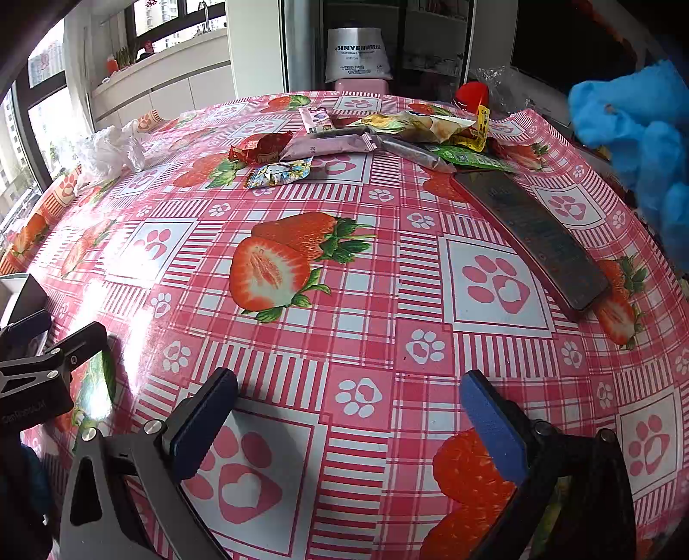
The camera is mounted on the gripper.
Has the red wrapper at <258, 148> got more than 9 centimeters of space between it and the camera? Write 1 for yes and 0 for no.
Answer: 1
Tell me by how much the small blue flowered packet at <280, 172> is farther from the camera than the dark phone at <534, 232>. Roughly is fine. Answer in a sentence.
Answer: Taking the dark phone at <534, 232> as the reference, the small blue flowered packet at <280, 172> is farther away by 3 centimeters.
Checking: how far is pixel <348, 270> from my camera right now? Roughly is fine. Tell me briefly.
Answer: Pixel <348, 270> appears at a camera distance of 15 centimeters.
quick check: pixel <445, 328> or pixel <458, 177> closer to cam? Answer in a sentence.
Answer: Pixel <445, 328> and pixel <458, 177> differ in depth, and the closer of them is pixel <445, 328>.
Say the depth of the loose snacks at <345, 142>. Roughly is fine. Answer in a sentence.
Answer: The estimated depth of the loose snacks at <345, 142> from the camera is 23 centimeters.
